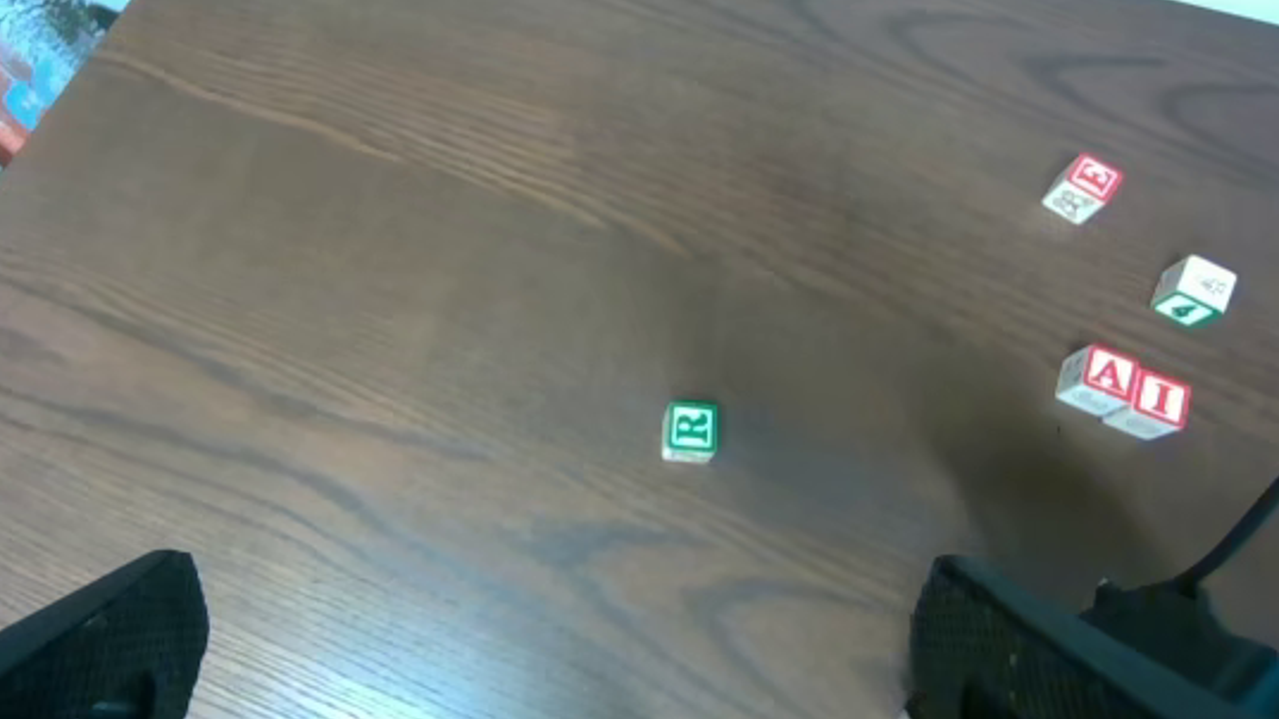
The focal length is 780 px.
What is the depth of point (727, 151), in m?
0.570
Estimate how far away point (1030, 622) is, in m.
0.074
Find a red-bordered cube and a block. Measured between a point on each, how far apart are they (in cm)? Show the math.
Red-bordered cube: at (1151, 417), depth ~ 45.9 cm
Block: at (1082, 191), depth ~ 51.7 cm
Offset across the image ~ 14.5 cm
Depth offset = 51.7 - 45.9 = 5.8 cm
Total distance = sqrt(offset across the image**2 + depth offset**2) = sqrt(14.5**2 + 5.8**2) = 15.6 cm
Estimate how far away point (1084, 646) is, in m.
0.069
